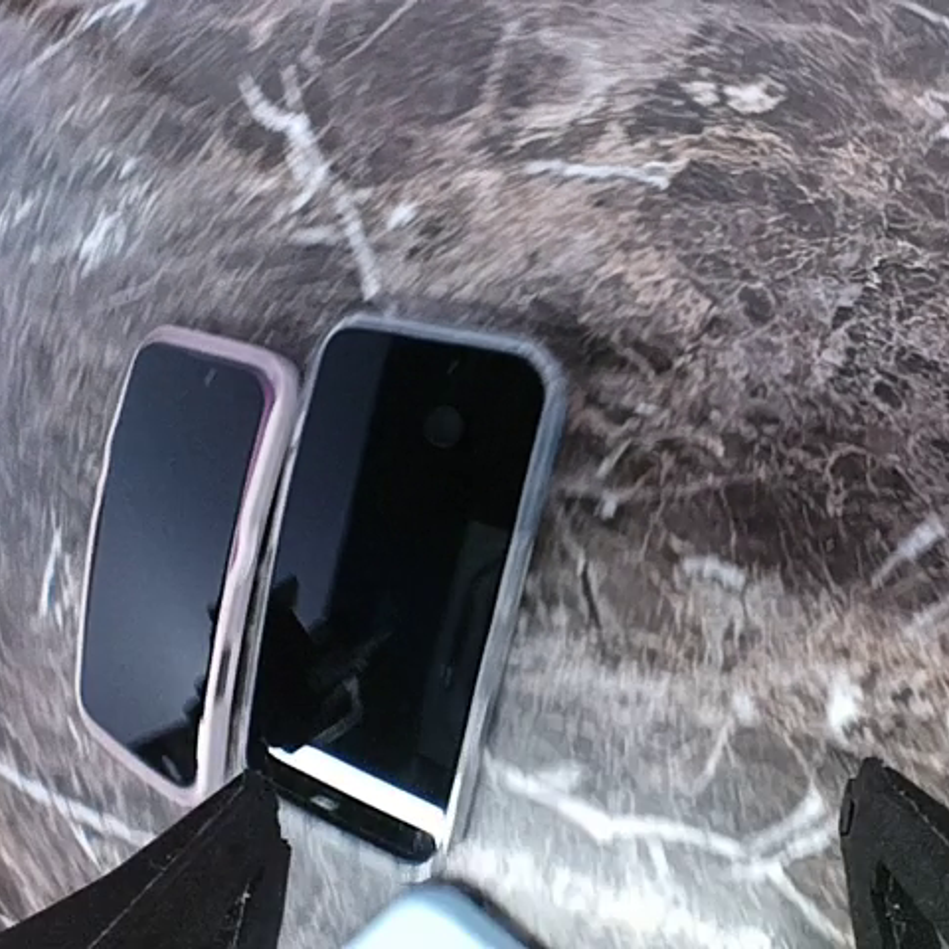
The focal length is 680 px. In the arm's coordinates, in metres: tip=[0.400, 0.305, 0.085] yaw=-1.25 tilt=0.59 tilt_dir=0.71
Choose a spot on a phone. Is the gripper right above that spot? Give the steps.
Phone: pixel (206, 414)
Where the gripper would land: (636, 708)
Offset right in the picture ≈ -0.129 m
Offset up in the picture ≈ 0.081 m
Picture right, in the arm's axes = (cos(yaw), sin(yaw)) = (cos(-1.25), sin(-1.25)) = (0.315, -0.949)
Picture up, in the arm's axes = (-sin(yaw), cos(yaw)) = (0.949, 0.315)
Move = offset right × picture right + offset up × picture up = -0.129 × (0.315, -0.949) + 0.081 × (0.949, 0.315) = (0.036, 0.148) m
New position = tip + move = (0.400, 0.305) + (0.036, 0.148) = (0.436, 0.453) m
Distance to move = √(0.036² + 0.148²) = 0.152 m
Lined up (within 0.02 m)? 0.152 ≥ 0.02, so no
